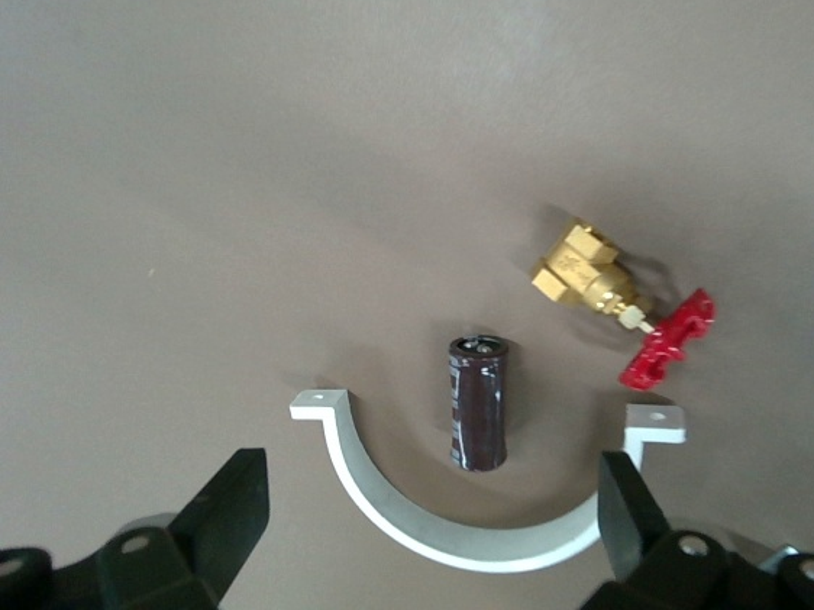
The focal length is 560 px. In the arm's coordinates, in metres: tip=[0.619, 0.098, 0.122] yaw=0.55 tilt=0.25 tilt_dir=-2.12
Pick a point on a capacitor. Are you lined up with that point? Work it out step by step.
Capacitor: pixel (480, 403)
Going straight down, the gripper lands at: (495, 355)
Offset right in the image ~ -0.006 m
Offset up in the image ~ -0.022 m
Image right, in the arm's axes = (cos(yaw), sin(yaw)) = (cos(0.55), sin(0.55)) = (0.853, 0.523)
Image up, in the arm's axes = (-sin(yaw), cos(yaw)) = (-0.523, 0.853)
Move = offset right * image right + offset up * image up = -0.006 * (0.853, 0.523) + (-0.022) * (-0.523, 0.853) = (0.006, -0.022) m
New position = tip + move = (0.619, 0.098) + (0.006, -0.022) = (0.625, 0.076) m
Length of the move = sqrt(0.006**2 + (-0.022)**2) = 0.023 m
Lined up (within 0.02 m)? 0.023 >= 0.02, so no
